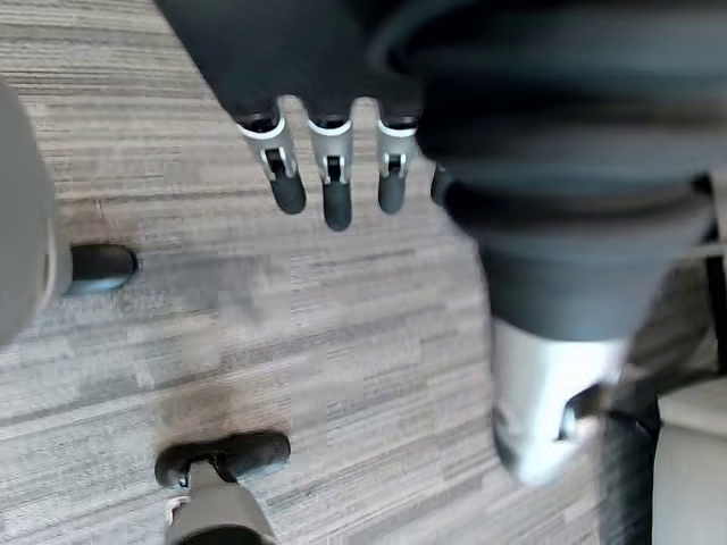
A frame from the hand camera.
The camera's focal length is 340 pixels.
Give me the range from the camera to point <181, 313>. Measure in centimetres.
The depth is 51.9 centimetres.

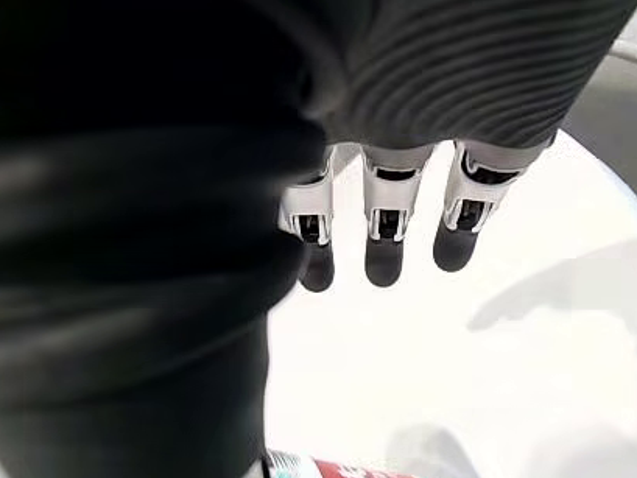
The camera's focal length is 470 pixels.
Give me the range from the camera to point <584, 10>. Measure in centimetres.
The depth is 6.1 centimetres.

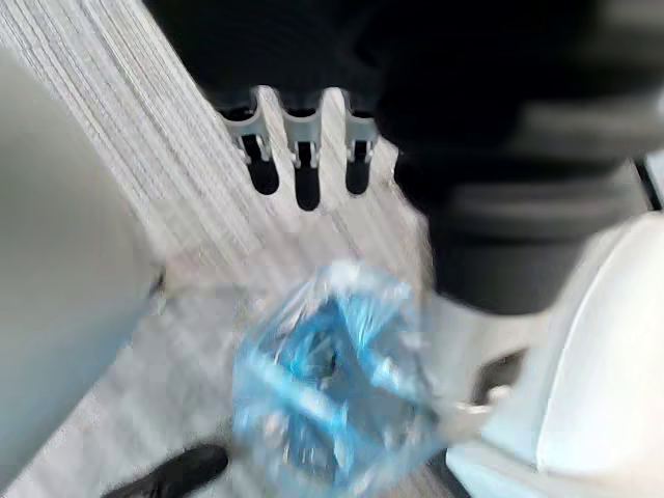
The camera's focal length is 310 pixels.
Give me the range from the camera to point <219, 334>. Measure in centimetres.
The depth is 55.8 centimetres.

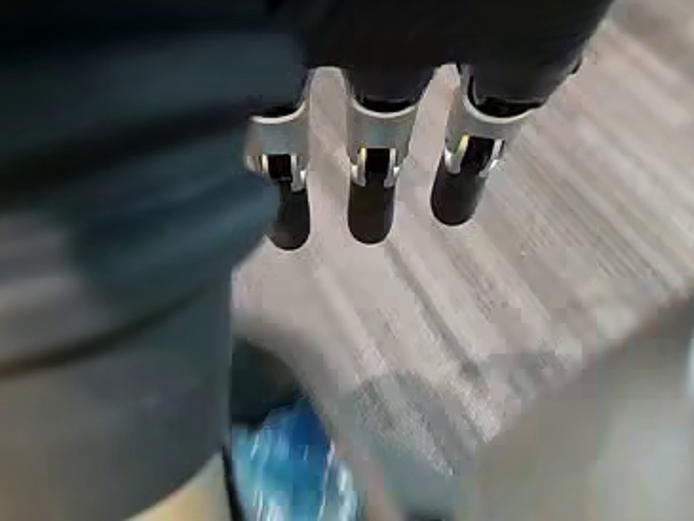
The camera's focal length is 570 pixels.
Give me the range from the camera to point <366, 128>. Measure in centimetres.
The depth is 13.9 centimetres.

